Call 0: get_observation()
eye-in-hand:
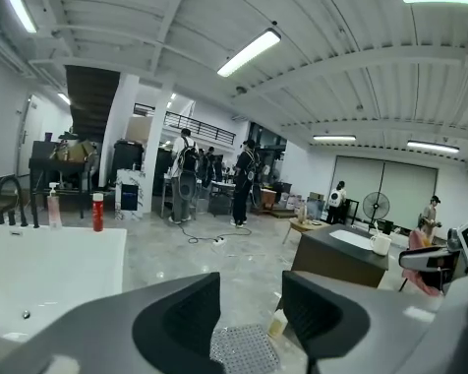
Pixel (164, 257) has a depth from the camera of 1.48 m.
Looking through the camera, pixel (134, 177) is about 2.20 m away.
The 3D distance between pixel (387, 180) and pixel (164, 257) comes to 5.87 m.
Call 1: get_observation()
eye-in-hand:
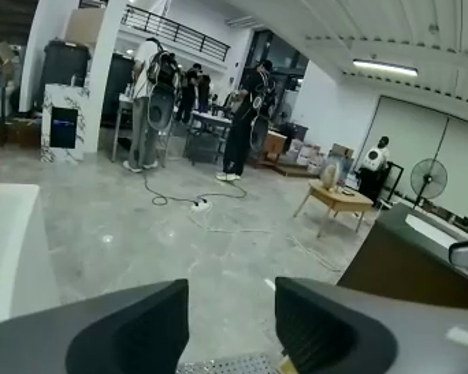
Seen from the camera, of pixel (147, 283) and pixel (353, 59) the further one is pixel (353, 59).
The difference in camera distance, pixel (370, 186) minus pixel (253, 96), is 1.47 m.
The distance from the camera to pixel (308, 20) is 2.88 m.
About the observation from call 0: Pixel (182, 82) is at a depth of 2.72 m.
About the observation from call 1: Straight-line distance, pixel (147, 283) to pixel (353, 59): 4.51 m.
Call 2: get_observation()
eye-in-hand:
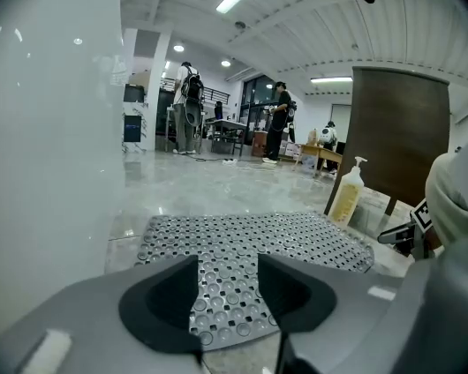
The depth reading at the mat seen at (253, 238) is 0.36 m.
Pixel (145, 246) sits 0.26 m from the camera.
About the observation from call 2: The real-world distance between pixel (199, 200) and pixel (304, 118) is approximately 6.07 m.
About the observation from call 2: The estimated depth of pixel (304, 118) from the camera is 4.86 m.
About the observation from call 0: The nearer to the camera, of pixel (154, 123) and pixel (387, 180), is pixel (154, 123).
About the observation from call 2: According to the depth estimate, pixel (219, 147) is 3.34 m from the camera.
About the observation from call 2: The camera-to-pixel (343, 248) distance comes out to 0.35 m.
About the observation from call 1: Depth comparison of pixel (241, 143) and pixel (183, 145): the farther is pixel (183, 145).
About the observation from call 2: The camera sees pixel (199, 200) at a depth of 0.56 m.
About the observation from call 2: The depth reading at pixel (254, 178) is 1.10 m.
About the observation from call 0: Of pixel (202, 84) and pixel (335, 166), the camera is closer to pixel (202, 84).
